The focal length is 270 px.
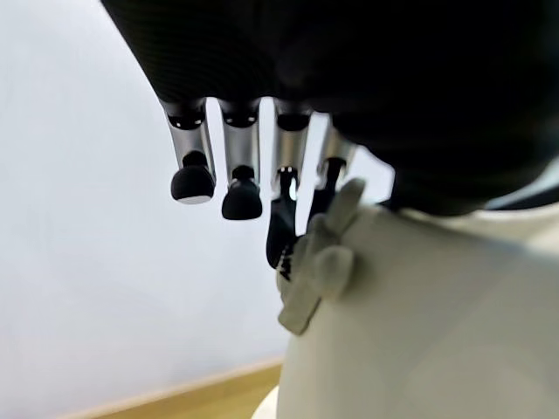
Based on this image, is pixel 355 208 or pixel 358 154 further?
pixel 358 154

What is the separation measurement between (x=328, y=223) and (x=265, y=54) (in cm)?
4.7

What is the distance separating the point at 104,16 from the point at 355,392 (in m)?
0.35

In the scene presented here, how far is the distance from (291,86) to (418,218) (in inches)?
1.76

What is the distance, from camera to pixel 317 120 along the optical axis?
27.1 cm

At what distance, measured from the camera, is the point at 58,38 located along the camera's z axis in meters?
0.23

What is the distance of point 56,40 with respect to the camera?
232 millimetres

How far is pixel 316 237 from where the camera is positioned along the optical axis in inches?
3.29

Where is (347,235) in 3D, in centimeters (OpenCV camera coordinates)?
(1.8, 0.2, 7.7)

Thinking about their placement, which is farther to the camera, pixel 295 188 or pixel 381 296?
pixel 295 188

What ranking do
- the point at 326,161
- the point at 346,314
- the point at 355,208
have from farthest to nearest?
1. the point at 326,161
2. the point at 355,208
3. the point at 346,314

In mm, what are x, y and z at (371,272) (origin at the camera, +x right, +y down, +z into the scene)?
(21, 11, 65)

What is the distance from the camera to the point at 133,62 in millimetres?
248

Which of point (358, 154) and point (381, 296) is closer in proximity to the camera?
point (381, 296)

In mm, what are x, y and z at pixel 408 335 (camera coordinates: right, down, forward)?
(28, 25, 62)

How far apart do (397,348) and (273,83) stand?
70mm

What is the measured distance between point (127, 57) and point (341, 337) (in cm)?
30.5

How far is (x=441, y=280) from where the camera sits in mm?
57

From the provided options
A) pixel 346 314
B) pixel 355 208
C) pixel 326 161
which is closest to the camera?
pixel 346 314

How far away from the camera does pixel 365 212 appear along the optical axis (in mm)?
77

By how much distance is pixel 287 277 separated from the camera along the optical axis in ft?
0.23

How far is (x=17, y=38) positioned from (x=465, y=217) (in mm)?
351

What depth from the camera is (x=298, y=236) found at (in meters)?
0.10
